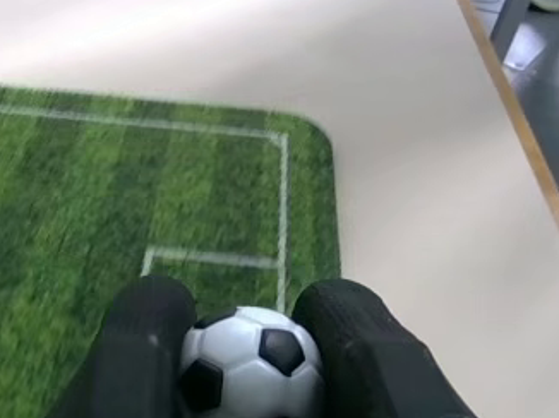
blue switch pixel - Not in view
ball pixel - 249,382
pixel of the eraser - No eraser visible
